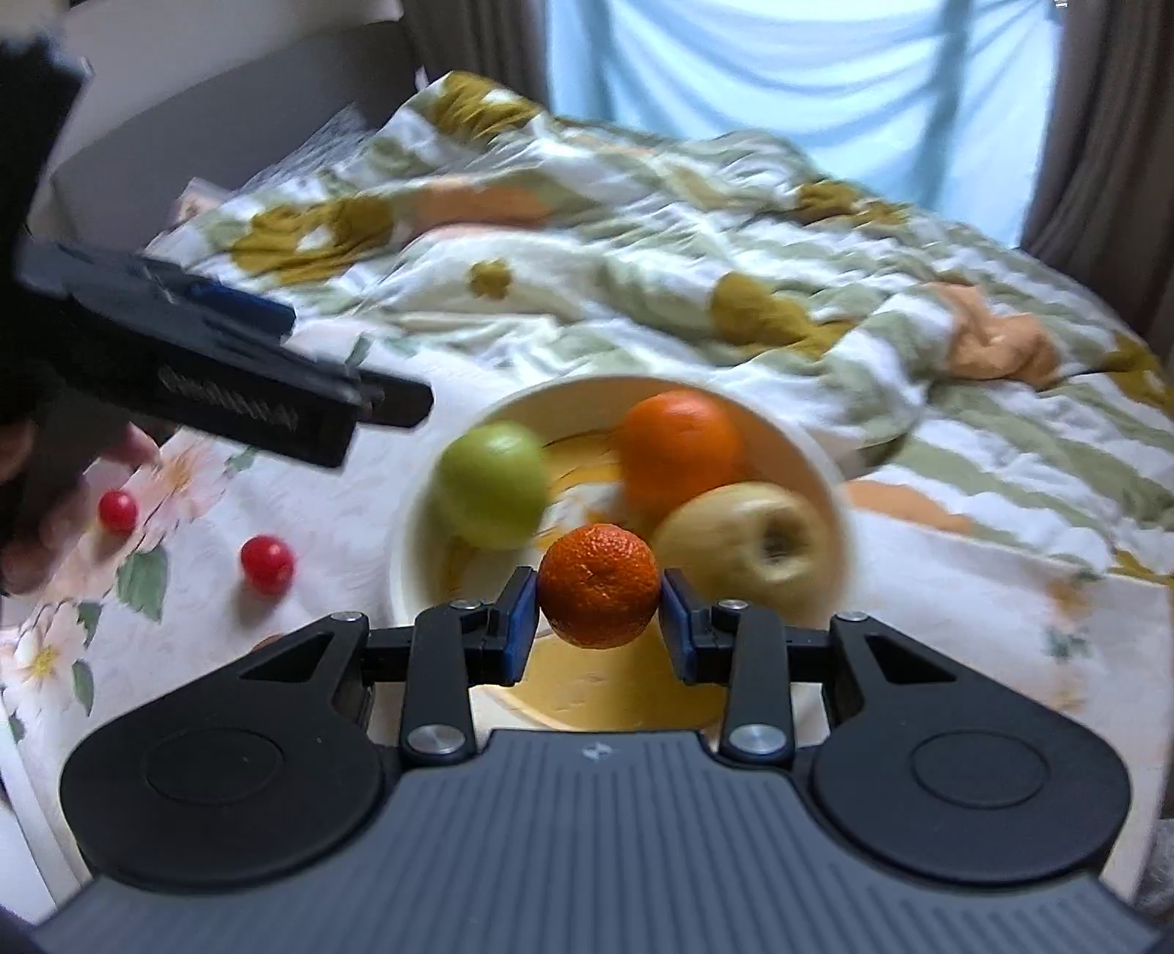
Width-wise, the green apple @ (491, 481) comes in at 49 mm.
